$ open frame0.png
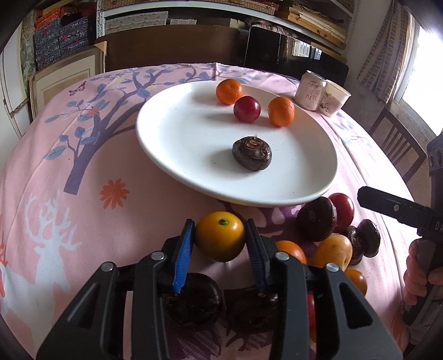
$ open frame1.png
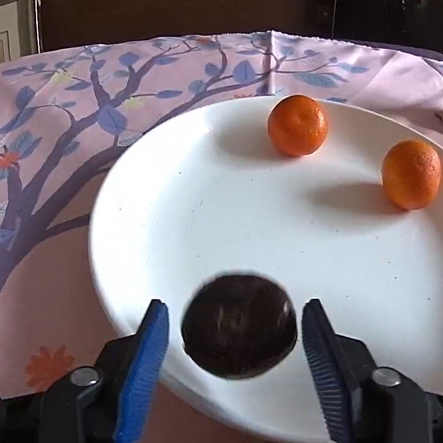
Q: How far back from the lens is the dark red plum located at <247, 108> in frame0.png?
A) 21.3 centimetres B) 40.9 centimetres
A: A)
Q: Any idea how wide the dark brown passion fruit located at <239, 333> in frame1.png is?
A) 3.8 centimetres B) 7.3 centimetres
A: A)
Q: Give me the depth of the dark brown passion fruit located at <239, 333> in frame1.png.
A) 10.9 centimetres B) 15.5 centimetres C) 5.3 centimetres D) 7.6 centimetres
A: A)
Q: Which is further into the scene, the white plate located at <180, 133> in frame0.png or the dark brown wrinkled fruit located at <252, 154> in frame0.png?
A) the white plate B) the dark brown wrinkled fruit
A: A)
